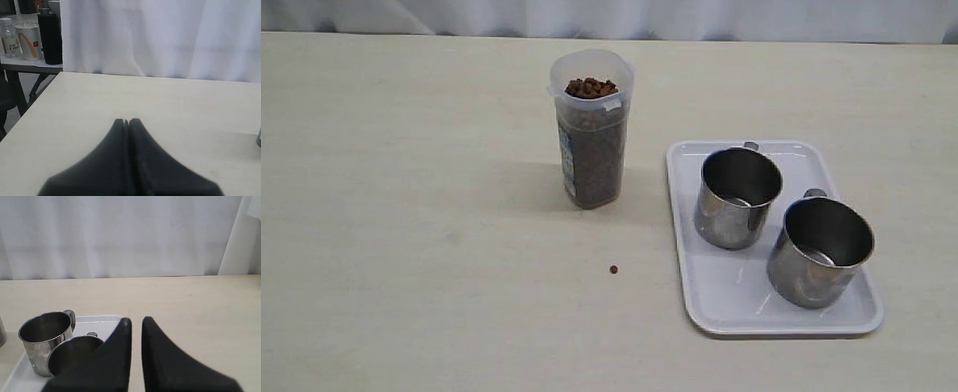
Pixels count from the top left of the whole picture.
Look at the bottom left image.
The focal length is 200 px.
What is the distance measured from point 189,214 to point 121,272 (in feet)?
0.99

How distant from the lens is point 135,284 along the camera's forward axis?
2.262ft

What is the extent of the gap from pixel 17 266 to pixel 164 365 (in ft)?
2.54

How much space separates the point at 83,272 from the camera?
2.406 ft

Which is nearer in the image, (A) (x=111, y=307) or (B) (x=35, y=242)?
(A) (x=111, y=307)

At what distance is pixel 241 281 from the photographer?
70.7 centimetres

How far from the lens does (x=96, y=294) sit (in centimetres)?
63.0

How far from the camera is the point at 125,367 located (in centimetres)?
6.4

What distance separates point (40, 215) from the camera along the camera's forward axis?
632mm

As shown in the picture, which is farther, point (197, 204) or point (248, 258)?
point (248, 258)

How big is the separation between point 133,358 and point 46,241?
1.622 feet

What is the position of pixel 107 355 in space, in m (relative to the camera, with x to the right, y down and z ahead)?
(-0.008, 0.025, 0.073)

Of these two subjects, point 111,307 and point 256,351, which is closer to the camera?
point 256,351

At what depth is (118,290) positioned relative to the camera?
0.66 meters

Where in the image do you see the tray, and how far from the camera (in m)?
[102,321], 0.500 m

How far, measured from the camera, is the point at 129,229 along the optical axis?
0.66m

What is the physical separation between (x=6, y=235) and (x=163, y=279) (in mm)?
544

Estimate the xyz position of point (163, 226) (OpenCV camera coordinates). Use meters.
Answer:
(0.108, -0.193, 0.657)
